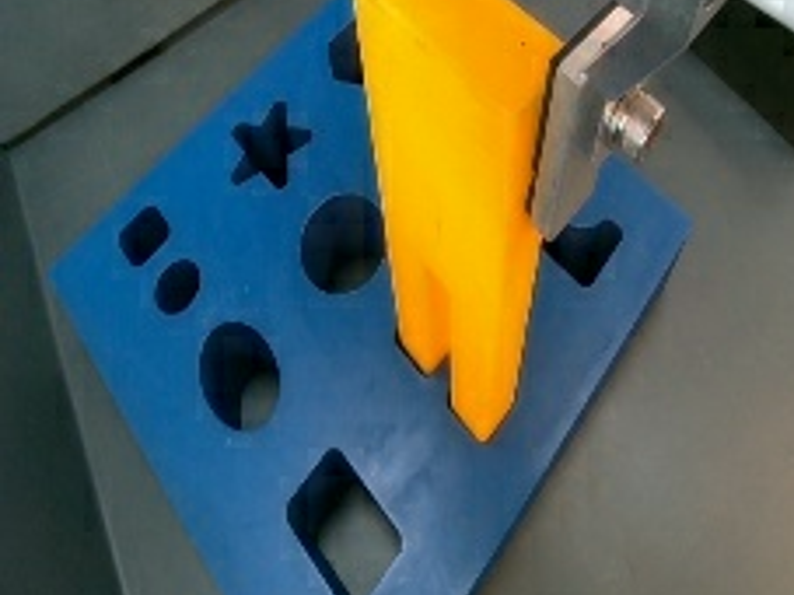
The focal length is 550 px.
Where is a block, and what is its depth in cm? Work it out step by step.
Position in the image: (236, 306)
Endpoints: (109, 212), (545, 478)
Span in the image = √((545 − 109)² + (478 − 212)²) = 511 px
True span ≈ 24.1 cm
Distance from the camera = focal length × true span / span in the image = 550 × 24.1 / 511 = 25.9 cm
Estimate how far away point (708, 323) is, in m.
0.29
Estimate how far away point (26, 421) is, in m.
0.27
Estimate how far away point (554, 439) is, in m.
0.23
